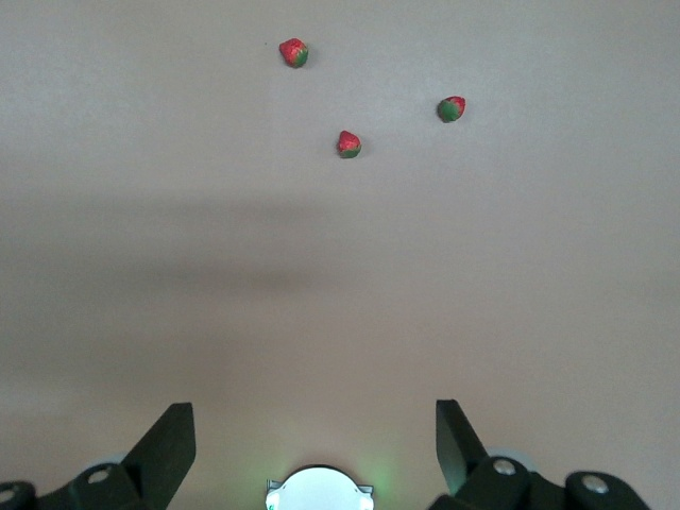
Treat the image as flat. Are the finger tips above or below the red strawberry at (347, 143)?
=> below
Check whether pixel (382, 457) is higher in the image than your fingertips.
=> no
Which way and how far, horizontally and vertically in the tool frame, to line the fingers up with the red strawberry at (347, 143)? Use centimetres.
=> right 2.2 / up 16.4
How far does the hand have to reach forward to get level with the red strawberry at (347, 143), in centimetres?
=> 40.6
